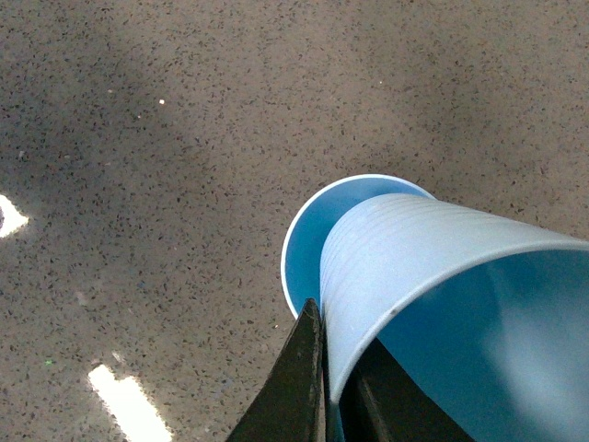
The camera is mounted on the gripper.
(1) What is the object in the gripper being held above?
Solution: It is being held above another round object that rests on the speckled surface.
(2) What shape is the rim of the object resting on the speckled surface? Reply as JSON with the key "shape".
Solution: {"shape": "round"}
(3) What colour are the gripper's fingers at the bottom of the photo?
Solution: Black
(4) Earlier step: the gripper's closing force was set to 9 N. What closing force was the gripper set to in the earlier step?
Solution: 9 N
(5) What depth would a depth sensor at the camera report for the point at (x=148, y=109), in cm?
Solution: 23.4 centimetres
